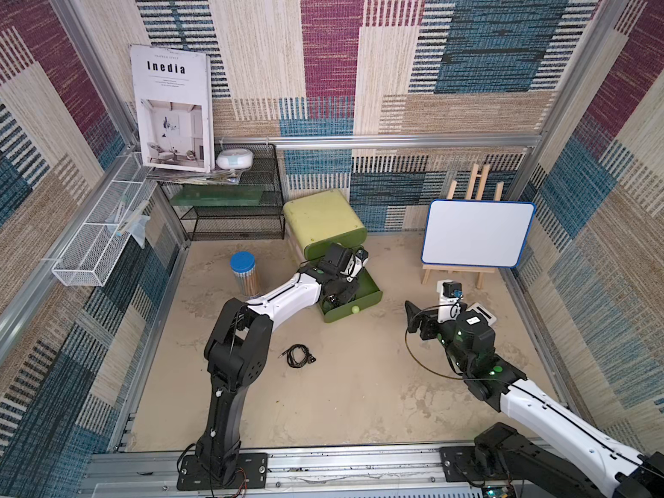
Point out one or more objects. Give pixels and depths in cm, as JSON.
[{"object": "Inedia magazine", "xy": [172, 141], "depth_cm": 82.3}, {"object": "white wire basket", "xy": [89, 256], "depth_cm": 72.0}, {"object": "blue framed whiteboard", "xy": [457, 232], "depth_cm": 98.0}, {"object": "white oval device", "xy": [230, 158], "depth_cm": 88.2}, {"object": "black wire shelf rack", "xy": [244, 209], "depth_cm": 117.1}]
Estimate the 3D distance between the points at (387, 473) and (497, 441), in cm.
25.9
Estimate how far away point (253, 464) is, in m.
0.757
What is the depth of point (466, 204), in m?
0.939
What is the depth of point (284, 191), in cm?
111.9
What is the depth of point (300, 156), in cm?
101.8
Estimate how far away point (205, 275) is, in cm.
113.4
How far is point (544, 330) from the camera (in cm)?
100.2
